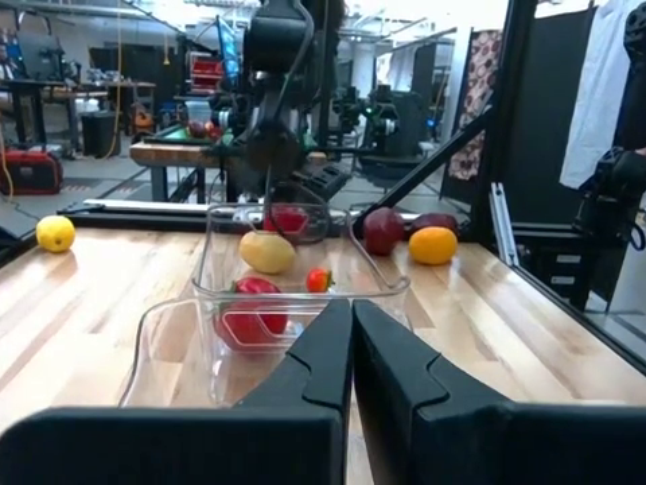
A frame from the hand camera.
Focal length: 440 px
Give me the range from the camera to pixel (x=619, y=212).
=> Measured from the camera, pixel (x=619, y=212) is 0.819 metres away.
For the log: distance between pixel (x=619, y=212) and pixel (x=6, y=165)?
=> Taking depth into account, pixel (x=619, y=212) and pixel (x=6, y=165) are 4.173 metres apart.
I want to know how far pixel (x=6, y=165) is from the camera.
=> From the lens, pixel (x=6, y=165) is about 3.494 metres away.
